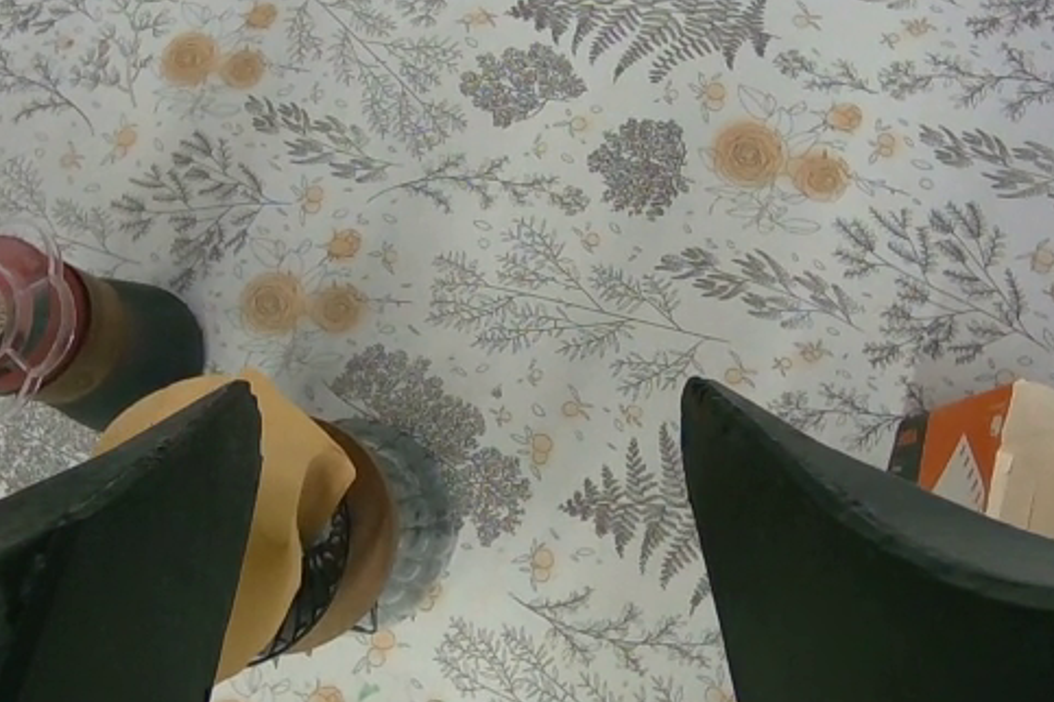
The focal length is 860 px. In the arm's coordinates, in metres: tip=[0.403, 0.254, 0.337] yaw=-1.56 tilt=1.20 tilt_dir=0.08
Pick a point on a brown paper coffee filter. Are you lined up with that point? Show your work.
Brown paper coffee filter: at (304, 480)
Going straight down, the gripper lands at: (577, 522)
Error right in the image ≈ -0.079 m
Error up in the image ≈ 0.004 m
Image right, in the arm's axes = (cos(yaw), sin(yaw)) = (cos(-1.56), sin(-1.56)) = (0.011, -1.000)
Image up, in the arm's axes = (-sin(yaw), cos(yaw)) = (1.000, 0.011)
Move = error right × image right + error up × image up = -0.079 × (0.011, -1.000) + 0.004 × (1.000, 0.011) = (0.003, 0.079) m
Goal = tip + move = (0.403, 0.254) + (0.003, 0.079) = (0.406, 0.333) m
Length of the move = √(0.003² + 0.079²) = 0.079 m
Lined up (within 0.02 m)? 0.079 ≥ 0.02, so no
